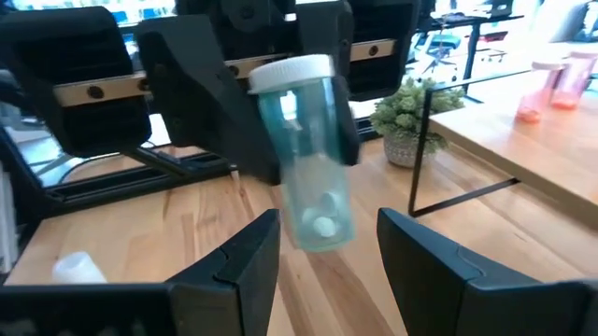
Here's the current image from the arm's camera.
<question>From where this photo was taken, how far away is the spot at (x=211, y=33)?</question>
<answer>approximately 12.2 centimeters</answer>
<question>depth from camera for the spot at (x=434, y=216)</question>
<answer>approximately 41.7 centimeters</answer>
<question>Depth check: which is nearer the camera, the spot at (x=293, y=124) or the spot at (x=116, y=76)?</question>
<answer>the spot at (x=293, y=124)</answer>
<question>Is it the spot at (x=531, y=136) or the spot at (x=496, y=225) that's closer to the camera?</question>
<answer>the spot at (x=531, y=136)</answer>
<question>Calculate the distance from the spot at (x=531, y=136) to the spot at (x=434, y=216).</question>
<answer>approximately 16.6 centimeters</answer>
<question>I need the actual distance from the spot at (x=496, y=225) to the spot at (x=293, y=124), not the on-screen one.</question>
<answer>approximately 40.0 centimeters</answer>
